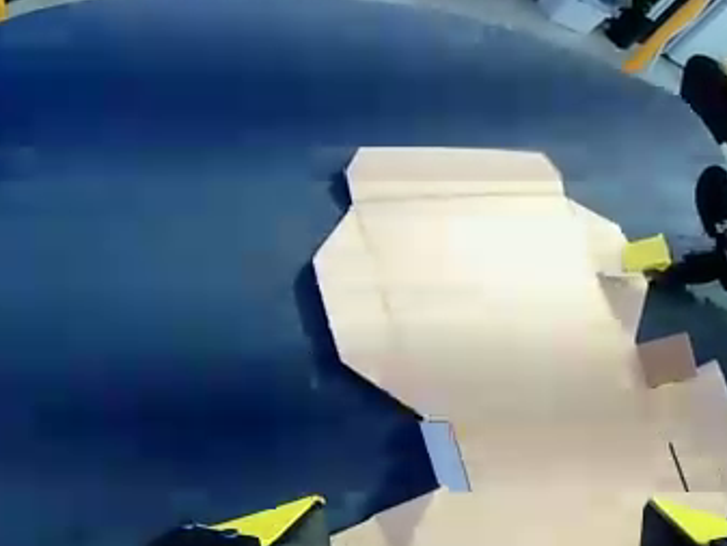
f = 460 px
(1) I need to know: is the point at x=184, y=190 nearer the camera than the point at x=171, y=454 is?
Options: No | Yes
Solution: No
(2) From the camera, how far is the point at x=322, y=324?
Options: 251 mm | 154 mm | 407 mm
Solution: 251 mm
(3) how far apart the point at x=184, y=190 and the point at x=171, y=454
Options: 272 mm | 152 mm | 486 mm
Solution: 152 mm
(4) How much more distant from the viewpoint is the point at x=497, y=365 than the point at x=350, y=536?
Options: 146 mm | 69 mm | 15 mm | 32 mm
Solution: 69 mm
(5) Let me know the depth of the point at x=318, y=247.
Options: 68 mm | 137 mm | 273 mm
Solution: 273 mm
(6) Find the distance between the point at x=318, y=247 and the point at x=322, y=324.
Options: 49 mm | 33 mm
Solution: 49 mm
